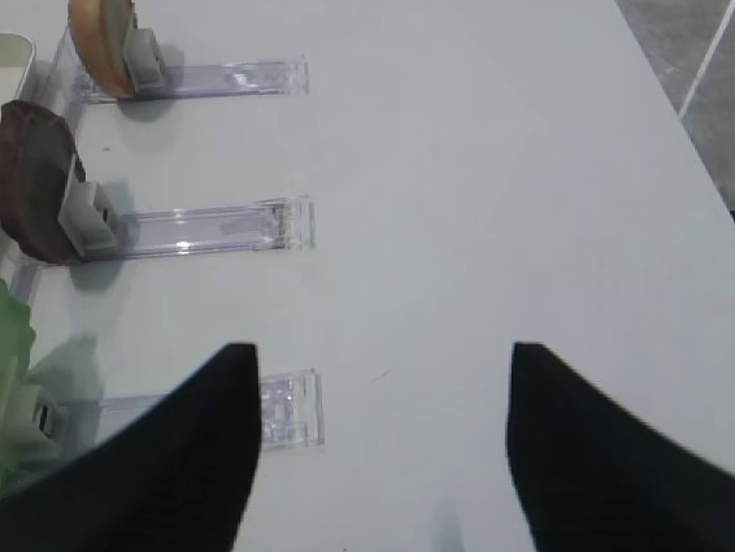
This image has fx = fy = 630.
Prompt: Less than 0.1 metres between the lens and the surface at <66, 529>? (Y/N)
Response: Y

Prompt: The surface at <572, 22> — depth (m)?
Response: 0.526

